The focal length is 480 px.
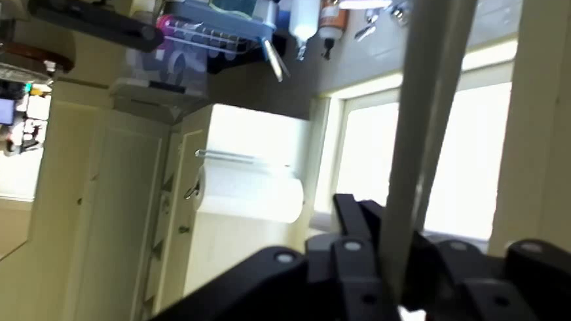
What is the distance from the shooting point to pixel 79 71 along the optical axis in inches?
79.84

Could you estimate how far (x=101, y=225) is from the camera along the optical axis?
2.000 metres

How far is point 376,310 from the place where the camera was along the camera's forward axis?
0.093 m

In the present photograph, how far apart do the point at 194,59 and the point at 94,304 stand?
1121 mm

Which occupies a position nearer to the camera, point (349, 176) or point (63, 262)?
point (349, 176)

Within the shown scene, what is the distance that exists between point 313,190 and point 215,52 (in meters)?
0.605

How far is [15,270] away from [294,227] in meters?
1.251

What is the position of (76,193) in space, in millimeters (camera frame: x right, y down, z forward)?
(-877, 141, 1991)

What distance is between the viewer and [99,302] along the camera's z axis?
2.023 m

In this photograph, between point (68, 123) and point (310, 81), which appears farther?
point (68, 123)

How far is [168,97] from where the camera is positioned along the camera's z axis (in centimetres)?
183.4

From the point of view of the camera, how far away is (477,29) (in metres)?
0.918

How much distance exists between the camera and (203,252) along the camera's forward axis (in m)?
1.347

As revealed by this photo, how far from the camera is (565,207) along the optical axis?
1.048ft

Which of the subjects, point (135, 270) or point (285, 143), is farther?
point (135, 270)

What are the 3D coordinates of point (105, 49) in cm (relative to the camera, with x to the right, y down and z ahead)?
(-77.3, -47.7, 205.1)

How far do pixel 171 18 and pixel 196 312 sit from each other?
4.191 feet
